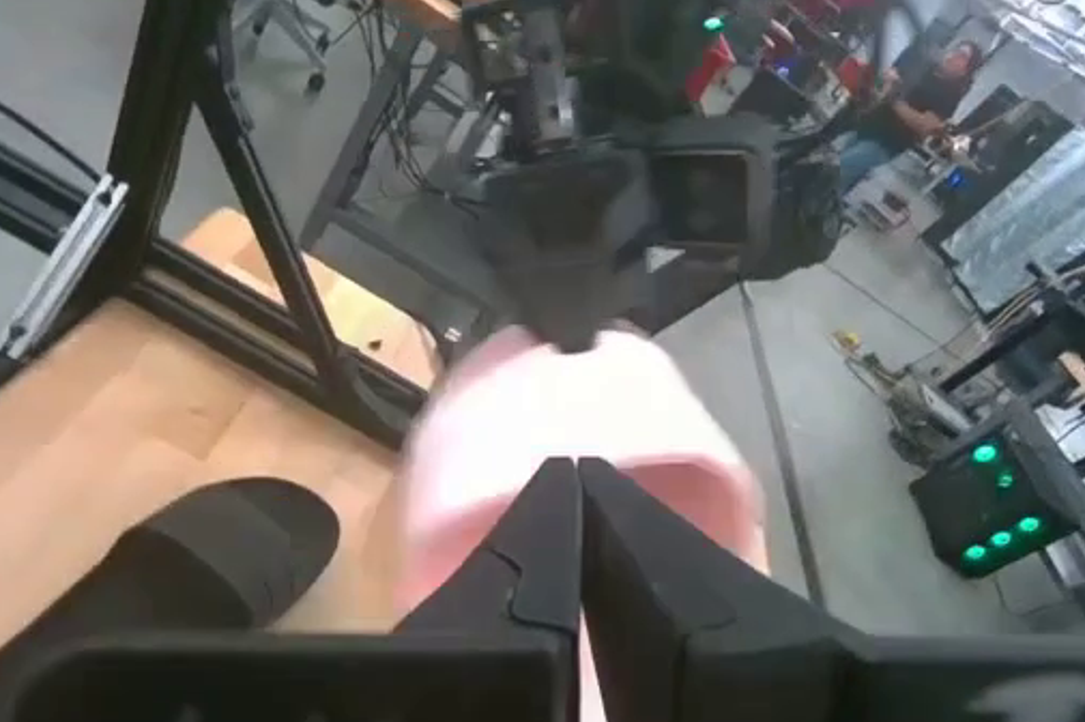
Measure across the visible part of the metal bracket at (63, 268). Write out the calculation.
Real span: about 14.9 cm
Endpoints: (9, 355), (117, 182)
Span in the image = sqrt((117 - 9)^2 + (355 - 182)^2) = 204 px
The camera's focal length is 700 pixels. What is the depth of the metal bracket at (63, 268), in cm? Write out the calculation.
Depth = focal length * real span / span in the image = 700 * 14.9 / 204 = 51.1 cm
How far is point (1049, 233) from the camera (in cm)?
402.0
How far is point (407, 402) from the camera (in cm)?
66.2
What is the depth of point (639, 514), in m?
0.09
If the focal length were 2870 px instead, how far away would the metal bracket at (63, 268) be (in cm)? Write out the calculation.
Depth = focal length * real span / span in the image = 2870 * 14.9 / 204 = 209.6 cm
